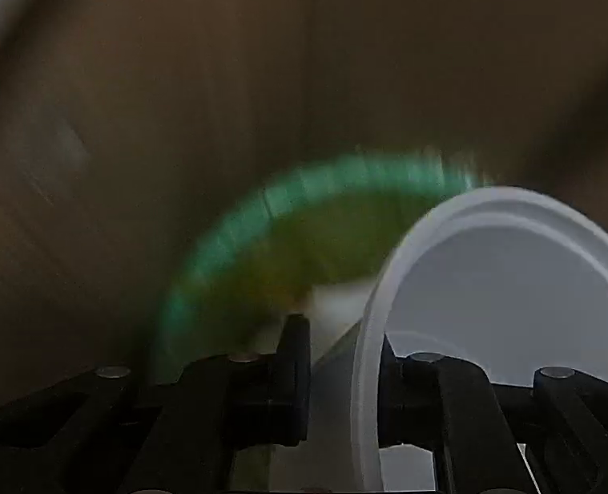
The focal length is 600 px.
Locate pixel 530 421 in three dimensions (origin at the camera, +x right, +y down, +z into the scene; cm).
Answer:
(3.8, 3.1, 9.5)

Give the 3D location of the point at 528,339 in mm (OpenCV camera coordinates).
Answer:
(79, 34, 202)

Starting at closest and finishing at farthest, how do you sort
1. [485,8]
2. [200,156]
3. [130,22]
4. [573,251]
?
[573,251]
[130,22]
[485,8]
[200,156]

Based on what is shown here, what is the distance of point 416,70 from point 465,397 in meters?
0.273

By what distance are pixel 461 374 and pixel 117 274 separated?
0.254 metres

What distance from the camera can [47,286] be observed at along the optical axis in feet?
0.825

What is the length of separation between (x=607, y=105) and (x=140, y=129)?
259mm

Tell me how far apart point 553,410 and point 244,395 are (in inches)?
2.02

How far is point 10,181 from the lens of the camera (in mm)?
201

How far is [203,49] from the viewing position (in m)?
0.328

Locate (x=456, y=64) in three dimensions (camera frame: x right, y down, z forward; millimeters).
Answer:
(86, -102, 319)

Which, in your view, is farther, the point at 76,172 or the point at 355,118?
the point at 355,118

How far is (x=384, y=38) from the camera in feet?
1.046

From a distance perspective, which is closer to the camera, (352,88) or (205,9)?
(205,9)

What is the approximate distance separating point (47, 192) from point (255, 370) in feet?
0.526

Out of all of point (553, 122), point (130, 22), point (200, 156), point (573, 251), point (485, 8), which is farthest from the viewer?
point (200, 156)

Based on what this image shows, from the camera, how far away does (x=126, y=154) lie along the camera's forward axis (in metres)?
0.288

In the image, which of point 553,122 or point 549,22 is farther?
point 553,122

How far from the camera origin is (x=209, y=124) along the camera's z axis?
382mm

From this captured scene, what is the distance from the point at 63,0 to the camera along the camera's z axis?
7.55 inches

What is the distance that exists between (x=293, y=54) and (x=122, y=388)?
0.292 metres

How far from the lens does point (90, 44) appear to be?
22.2cm

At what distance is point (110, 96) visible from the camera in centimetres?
25.2
